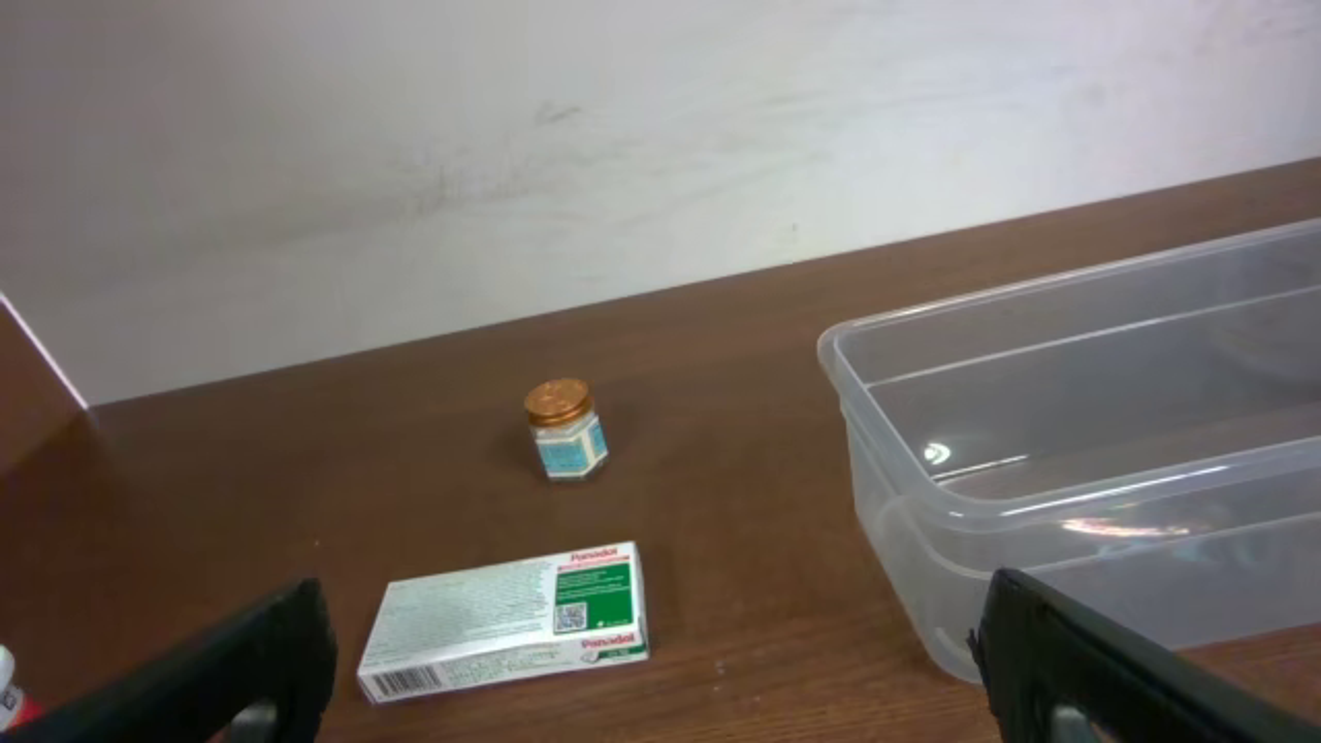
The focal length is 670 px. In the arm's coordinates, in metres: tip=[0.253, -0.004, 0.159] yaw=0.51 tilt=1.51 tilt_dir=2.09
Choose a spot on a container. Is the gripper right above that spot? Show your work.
Container: pixel (1080, 405)
Going straight down, the gripper lands: below the image
Offset right in the image ≈ 0.181 m
Offset up in the image ≈ 0.207 m
Image right, in the arm's axes = (cos(yaw), sin(yaw)) = (cos(0.51), sin(0.51)) = (0.873, 0.488)
Image up, in the arm's axes = (-sin(yaw), cos(yaw)) = (-0.488, 0.873)
Move = offset right * image right + offset up * image up = 0.181 * (0.873, 0.488) + 0.207 * (-0.488, 0.873) = (0.057, 0.269) m
Goal = tip + move = (0.253, -0.004) + (0.057, 0.269) = (0.310, 0.265) m
Distance to move = sqrt(0.057^2 + 0.269^2) = 0.275 m
Lined up (within 0.02 m)? 0.275 >= 0.02, so no
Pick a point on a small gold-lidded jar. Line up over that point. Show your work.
Small gold-lidded jar: pixel (562, 413)
Going straight down, the gripper lands: below the image
Offset right in the image ≈ -0.081 m
Offset up in the image ≈ 0.259 m
Image right, in the arm's axes = (cos(yaw), sin(yaw)) = (cos(0.51), sin(0.51)) = (0.873, 0.488)
Image up, in the arm's axes = (-sin(yaw), cos(yaw)) = (-0.488, 0.873)
Move = offset right * image right + offset up * image up = -0.081 * (0.873, 0.488) + 0.259 * (-0.488, 0.873) = (-0.197, 0.187) m
Goal = tip + move = (0.253, -0.004) + (-0.197, 0.187) = (0.056, 0.183) m
Distance to move = sqrt((-0.197)^2 + 0.187^2) = 0.272 m
Lined up already (within 0.02 m)? 0.272 >= 0.02, so no
